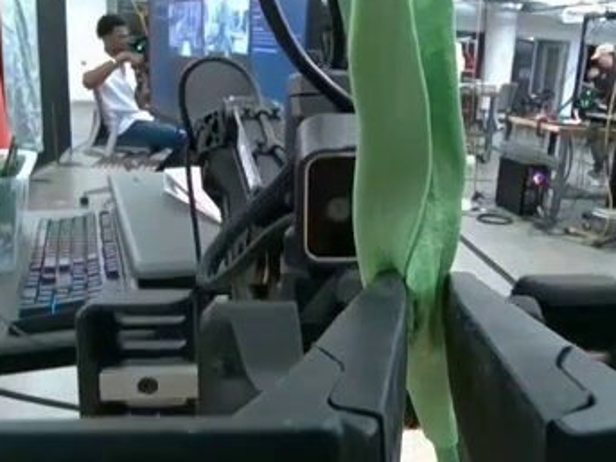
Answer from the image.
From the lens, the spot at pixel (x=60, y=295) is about 815 mm away.
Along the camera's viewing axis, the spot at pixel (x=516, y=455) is 69 mm out.
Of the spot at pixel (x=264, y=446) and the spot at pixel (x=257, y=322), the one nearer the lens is the spot at pixel (x=264, y=446).
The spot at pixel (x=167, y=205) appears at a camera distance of 1069 mm.
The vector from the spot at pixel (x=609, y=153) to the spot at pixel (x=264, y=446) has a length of 5265 mm.
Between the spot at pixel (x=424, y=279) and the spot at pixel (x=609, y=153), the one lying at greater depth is the spot at pixel (x=609, y=153).
